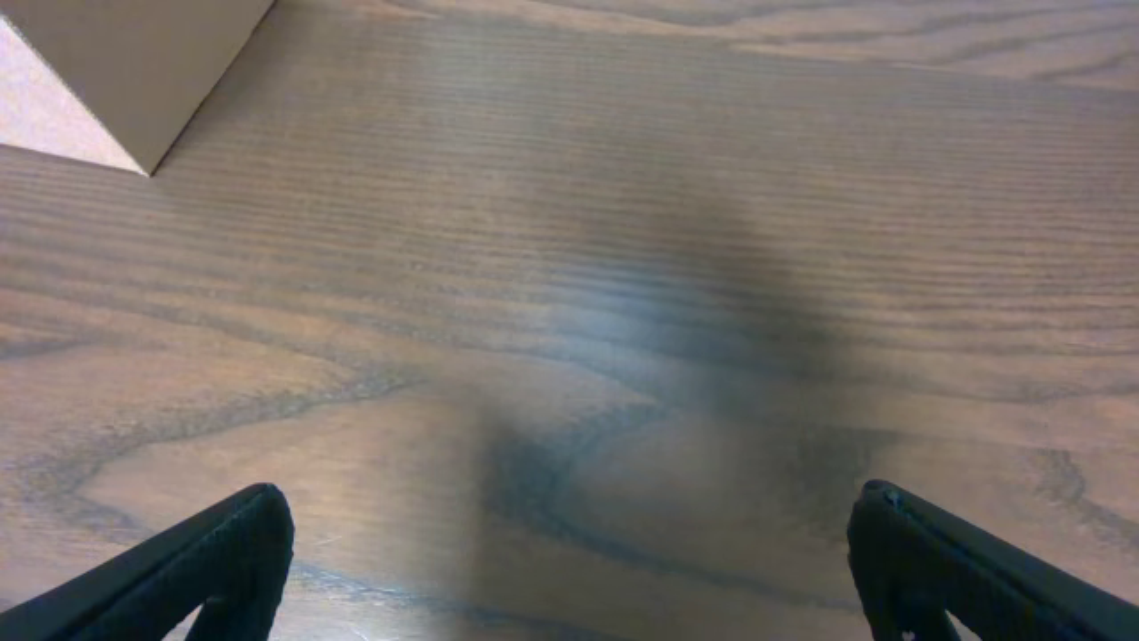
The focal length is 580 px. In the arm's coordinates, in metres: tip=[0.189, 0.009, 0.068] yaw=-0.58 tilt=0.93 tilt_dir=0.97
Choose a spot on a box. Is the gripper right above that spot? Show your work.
Box: at (113, 63)
Going straight down, the gripper lands at: (554, 573)
Offset right in the picture ≈ -0.156 m
Offset up in the picture ≈ 0.156 m
Picture right, in the arm's axes = (cos(yaw), sin(yaw)) = (cos(-0.58), sin(-0.58)) = (0.836, -0.548)
Picture up, in the arm's axes = (-sin(yaw), cos(yaw)) = (0.548, 0.836)
Move = offset right * picture right + offset up * picture up = -0.156 * (0.836, -0.548) + 0.156 * (0.548, 0.836) = (-0.045, 0.216) m
New position = tip + move = (0.189, 0.009) + (-0.045, 0.216) = (0.144, 0.225) m
Length of the move = sqrt((-0.045)^2 + 0.216^2) = 0.221 m
Lined up (within 0.02 m)? 0.221 >= 0.02, so no
